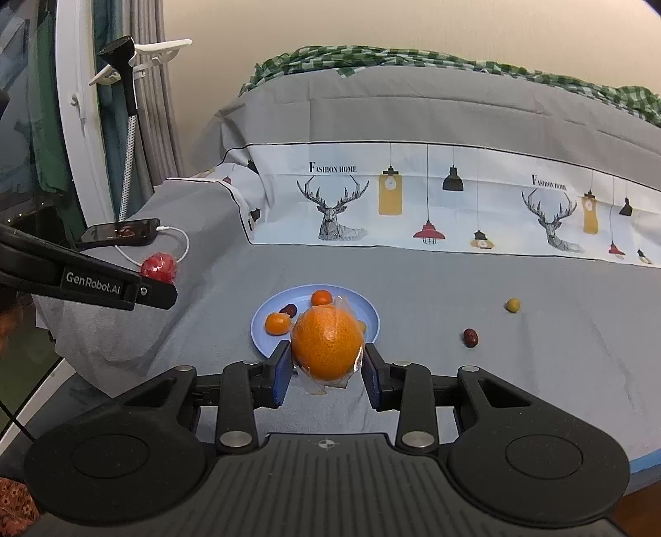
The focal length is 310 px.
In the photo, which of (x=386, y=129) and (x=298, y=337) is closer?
(x=298, y=337)

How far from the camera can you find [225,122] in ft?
2.70

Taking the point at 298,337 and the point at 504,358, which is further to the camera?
the point at 504,358

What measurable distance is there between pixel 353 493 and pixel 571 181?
96.1cm

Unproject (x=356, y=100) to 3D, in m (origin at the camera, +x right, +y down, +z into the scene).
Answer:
(0.076, -0.471, 0.728)

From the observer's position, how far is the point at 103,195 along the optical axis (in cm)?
94.3

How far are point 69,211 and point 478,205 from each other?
1.68 meters

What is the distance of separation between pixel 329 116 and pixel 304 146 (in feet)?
0.35

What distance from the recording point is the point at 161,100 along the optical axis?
0.92m

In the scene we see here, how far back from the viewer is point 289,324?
0.48 meters

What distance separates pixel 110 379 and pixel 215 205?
1.414 feet

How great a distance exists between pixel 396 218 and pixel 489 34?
27.98 inches

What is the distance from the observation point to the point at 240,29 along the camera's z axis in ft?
2.60

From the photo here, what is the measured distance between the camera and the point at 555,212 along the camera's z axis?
67.8 cm

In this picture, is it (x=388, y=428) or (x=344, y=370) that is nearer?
(x=344, y=370)

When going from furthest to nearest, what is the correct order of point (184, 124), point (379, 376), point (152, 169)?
point (184, 124), point (152, 169), point (379, 376)

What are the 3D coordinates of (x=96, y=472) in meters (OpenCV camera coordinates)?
(-0.044, 0.037, 0.037)

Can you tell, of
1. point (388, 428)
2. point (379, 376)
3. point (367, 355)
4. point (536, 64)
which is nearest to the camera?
point (379, 376)

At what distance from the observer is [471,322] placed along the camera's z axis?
0.48 metres

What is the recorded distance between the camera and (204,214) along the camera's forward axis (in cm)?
59.2

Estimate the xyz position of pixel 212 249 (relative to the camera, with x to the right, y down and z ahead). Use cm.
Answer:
(-24.0, -5.7, 61.1)

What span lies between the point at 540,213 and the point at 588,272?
218 millimetres

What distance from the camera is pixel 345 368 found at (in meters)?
0.13
